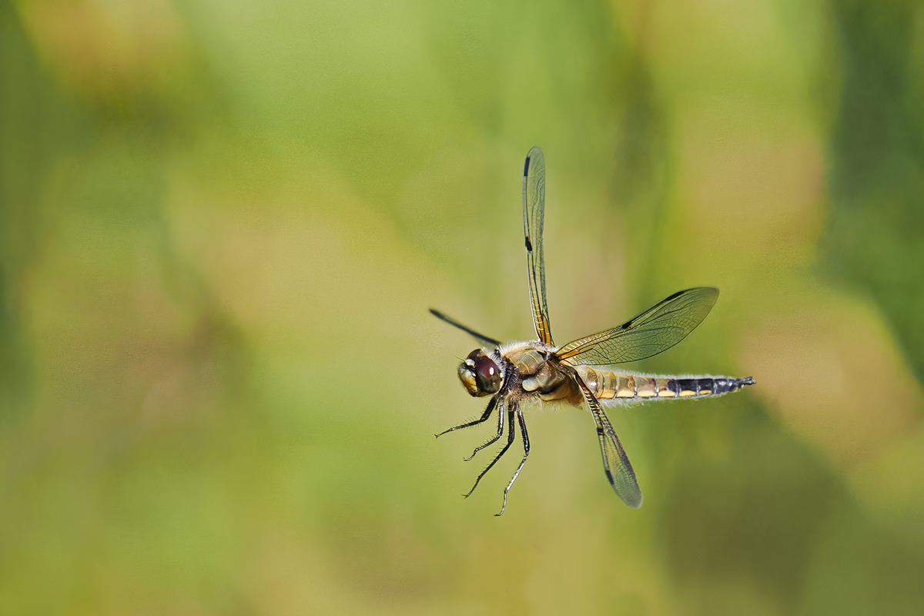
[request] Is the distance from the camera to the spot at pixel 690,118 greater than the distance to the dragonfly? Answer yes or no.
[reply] Yes.
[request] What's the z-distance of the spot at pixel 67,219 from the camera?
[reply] About 13.9 centimetres.
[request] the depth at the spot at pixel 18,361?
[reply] About 13.7 centimetres.
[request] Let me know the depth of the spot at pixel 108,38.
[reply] About 13.4 centimetres.
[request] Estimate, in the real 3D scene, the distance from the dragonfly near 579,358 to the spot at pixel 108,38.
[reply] About 9.4 centimetres.
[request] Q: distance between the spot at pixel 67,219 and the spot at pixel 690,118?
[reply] About 11.1 centimetres.
